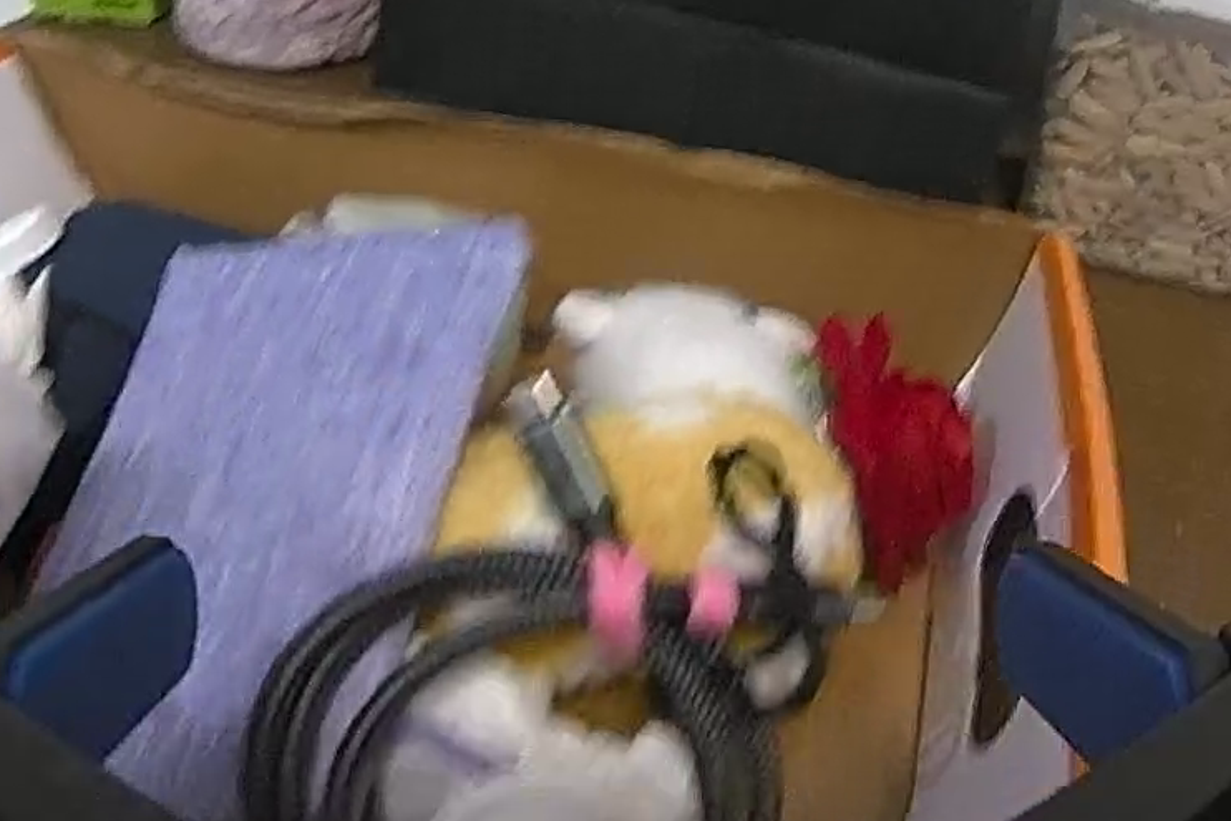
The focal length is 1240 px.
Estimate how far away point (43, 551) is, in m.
0.247
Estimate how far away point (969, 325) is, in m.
0.329
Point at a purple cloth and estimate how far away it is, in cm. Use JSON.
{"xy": [319, 407], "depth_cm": 24.6}
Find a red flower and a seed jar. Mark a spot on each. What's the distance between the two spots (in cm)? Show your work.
Red flower: at (908, 432), depth ≈ 27.1 cm
Seed jar: at (1182, 92), depth ≈ 40.5 cm
Difference in the image plane ≈ 17.0 cm
Depth difference = 40.5 - 27.1 = 13.4 cm
Straight-line distance = √(difference in the image plane² + depth difference²) = √(17.0² + 13.4²) = 21.6 cm
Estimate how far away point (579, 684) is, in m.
0.216
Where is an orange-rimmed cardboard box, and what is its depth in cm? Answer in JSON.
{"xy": [1090, 390], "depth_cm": 24.3}
